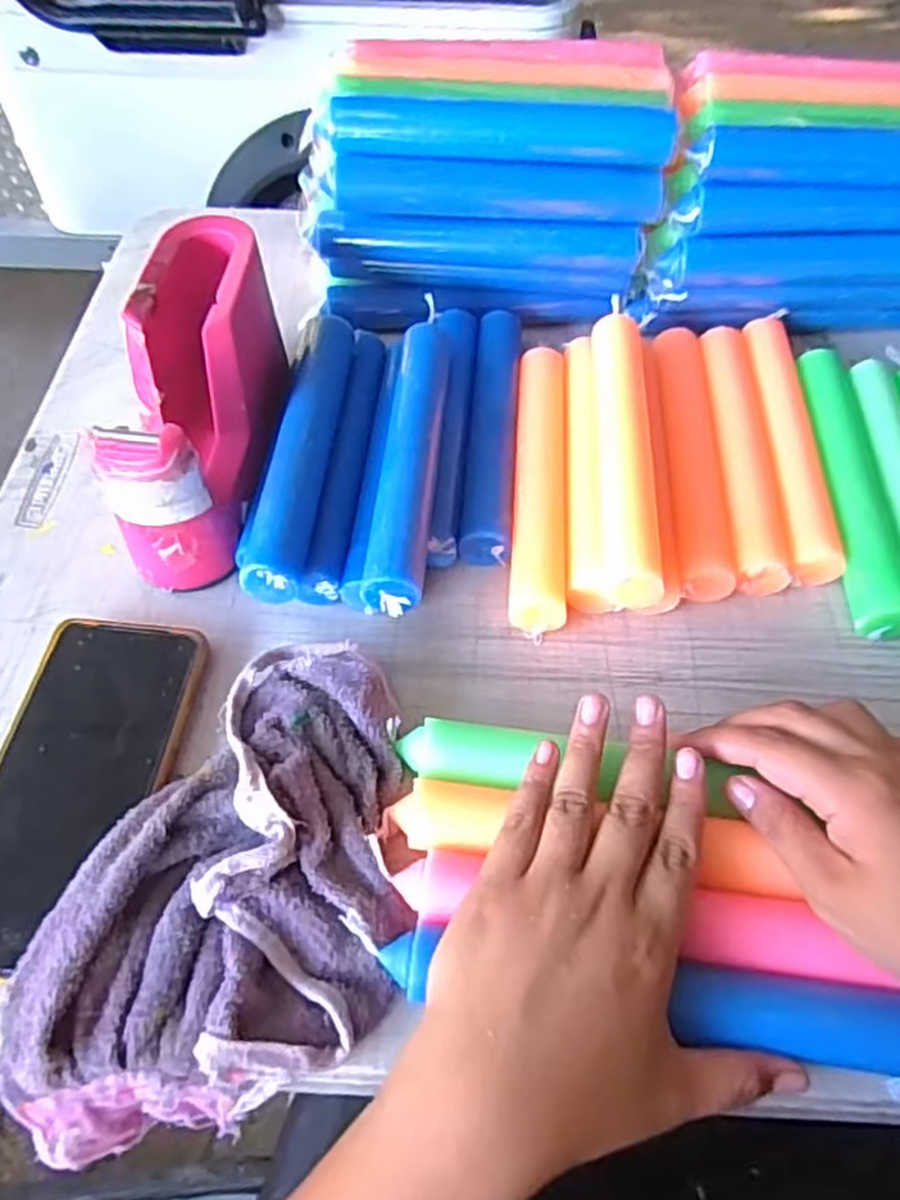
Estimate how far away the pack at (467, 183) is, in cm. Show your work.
Edges: (301, 183), (665, 183)
Real size ~ 22.9 cm
Size in the image = 665 - 301 = 364 px
Focal length ~ 790 px
Distance = focal length * real size / size in the image = 790 * 22.9 / 364 = 49.7 cm
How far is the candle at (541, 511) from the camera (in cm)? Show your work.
Edges: (537, 348), (537, 639)
Real size ~ 16.8 cm
Size in the image = 639 - 348 = 291 px
Distance = focal length * real size / size in the image = 790 * 16.8 / 291 = 45.6 cm
